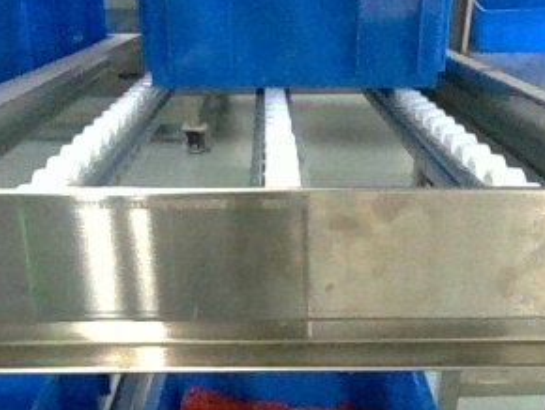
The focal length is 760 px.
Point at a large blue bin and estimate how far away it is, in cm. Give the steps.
Location: (247, 6)
Endpoints: (142, 4), (450, 1)
Size in pixels = sqrt((450 - 142)^2 + (4 - 1)^2) = 308 px
Actual size: about 32.2 cm
Depth = focal length * actual size / size in pixels = 760 * 32.2 / 308 = 79.5 cm
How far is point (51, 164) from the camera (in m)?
0.512
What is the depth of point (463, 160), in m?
0.558
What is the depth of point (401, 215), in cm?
35.4
